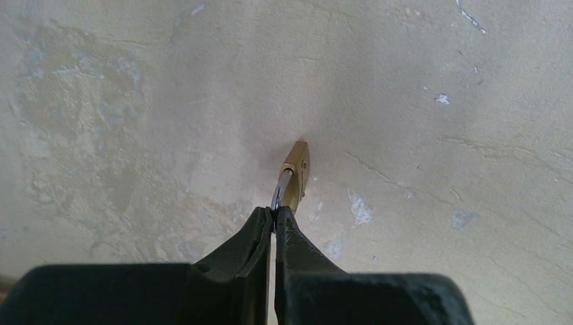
From the lens, pixel (528, 247) is about 20.4 cm away.
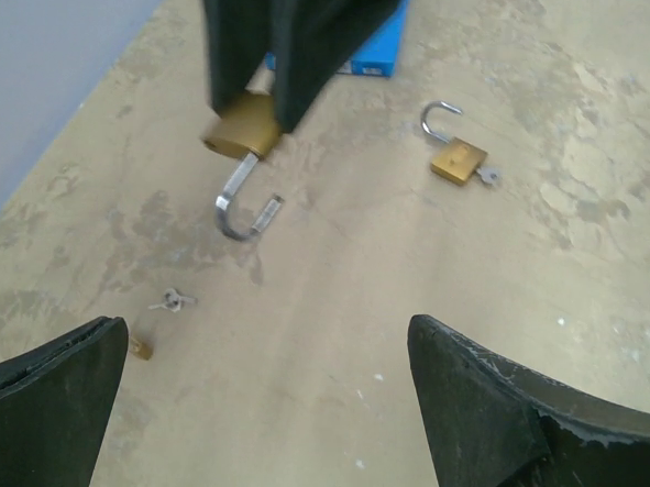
From the lens, pixel (6, 357) is about 43.5 cm away.
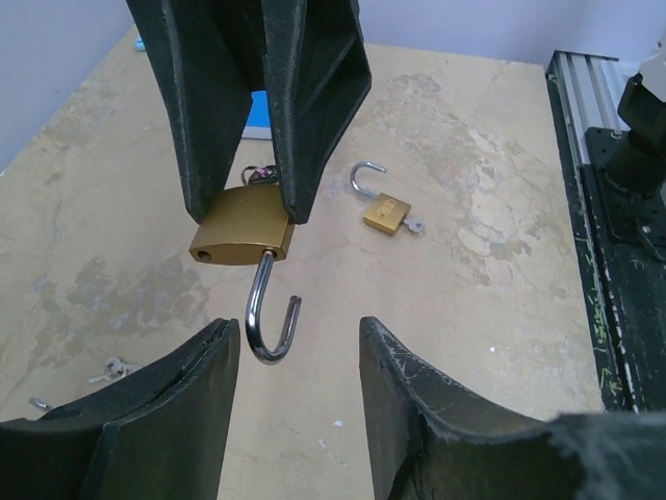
From the lens, pixel (81, 421) is about 6.2 cm away.
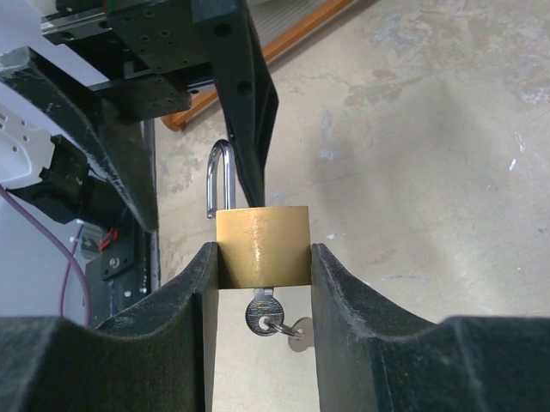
From the lens, pixel (174, 383) is about 6.7 cm away.
